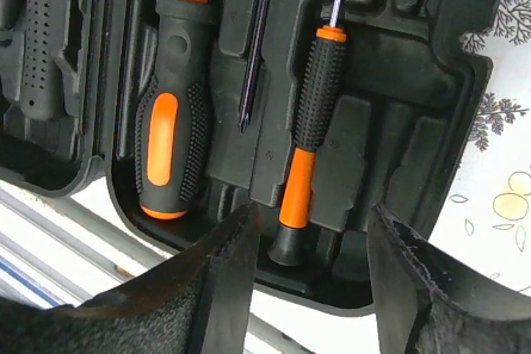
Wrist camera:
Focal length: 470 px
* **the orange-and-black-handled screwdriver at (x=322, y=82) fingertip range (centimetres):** 4.9
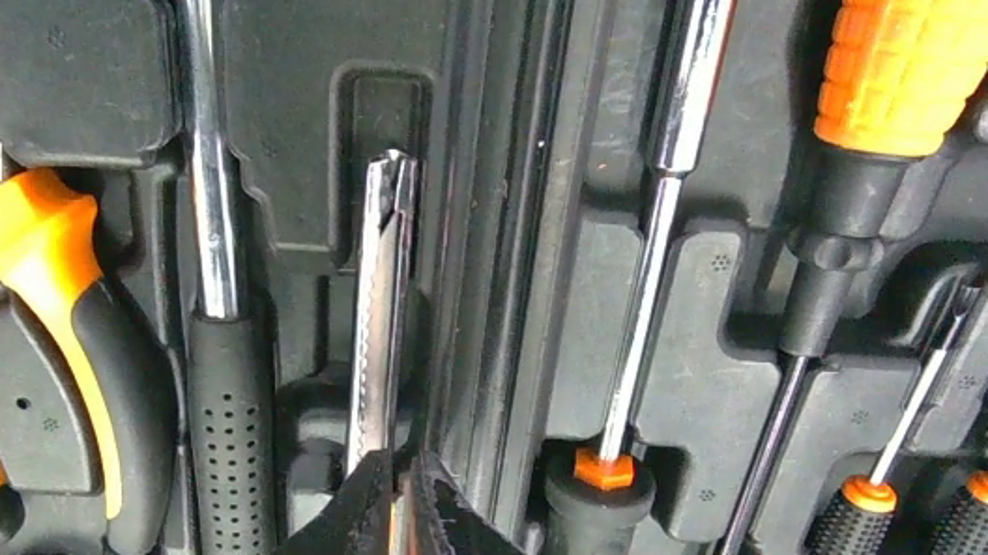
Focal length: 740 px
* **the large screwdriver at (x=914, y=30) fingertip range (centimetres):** 11.4
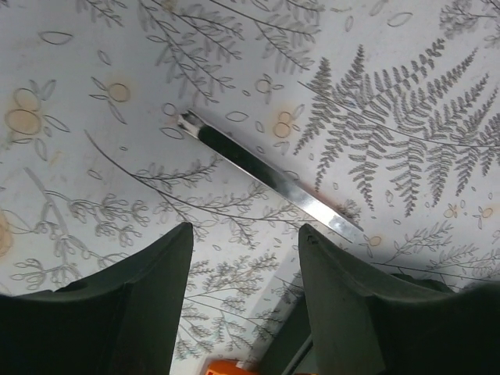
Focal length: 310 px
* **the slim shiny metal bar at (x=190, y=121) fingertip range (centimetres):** 5.8
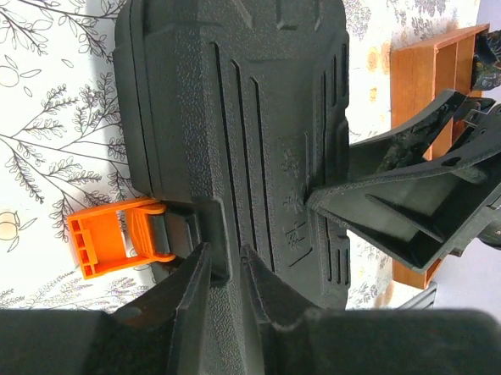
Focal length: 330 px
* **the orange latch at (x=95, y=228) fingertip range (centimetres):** 7.1
